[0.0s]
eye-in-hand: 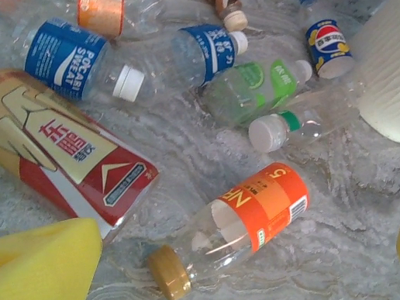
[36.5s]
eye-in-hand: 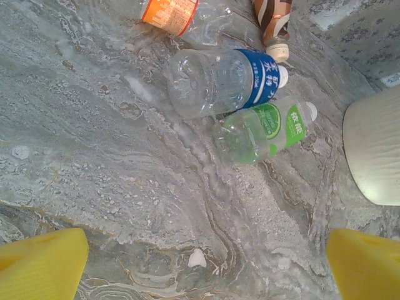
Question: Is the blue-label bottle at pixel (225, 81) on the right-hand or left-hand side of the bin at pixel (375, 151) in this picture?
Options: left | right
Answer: left

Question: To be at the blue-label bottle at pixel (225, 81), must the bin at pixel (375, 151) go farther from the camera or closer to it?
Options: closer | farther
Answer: closer

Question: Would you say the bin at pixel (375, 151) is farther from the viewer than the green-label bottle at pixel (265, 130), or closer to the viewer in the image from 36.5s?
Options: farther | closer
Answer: farther

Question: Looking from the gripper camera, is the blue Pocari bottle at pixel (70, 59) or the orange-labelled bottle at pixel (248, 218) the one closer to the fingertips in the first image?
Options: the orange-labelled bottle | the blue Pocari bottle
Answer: the orange-labelled bottle

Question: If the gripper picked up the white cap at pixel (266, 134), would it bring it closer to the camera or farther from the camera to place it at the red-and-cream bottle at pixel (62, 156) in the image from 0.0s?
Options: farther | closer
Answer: closer

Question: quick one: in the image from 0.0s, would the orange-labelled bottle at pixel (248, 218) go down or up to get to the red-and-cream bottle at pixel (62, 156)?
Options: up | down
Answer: up

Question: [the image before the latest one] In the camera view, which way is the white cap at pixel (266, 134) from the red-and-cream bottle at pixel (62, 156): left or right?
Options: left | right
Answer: right

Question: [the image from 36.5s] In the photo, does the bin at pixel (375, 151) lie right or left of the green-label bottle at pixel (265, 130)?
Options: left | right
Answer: right

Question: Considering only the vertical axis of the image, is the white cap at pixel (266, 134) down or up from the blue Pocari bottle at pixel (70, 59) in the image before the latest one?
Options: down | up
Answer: down

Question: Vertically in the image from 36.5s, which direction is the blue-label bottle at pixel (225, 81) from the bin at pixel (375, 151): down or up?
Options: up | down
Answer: up

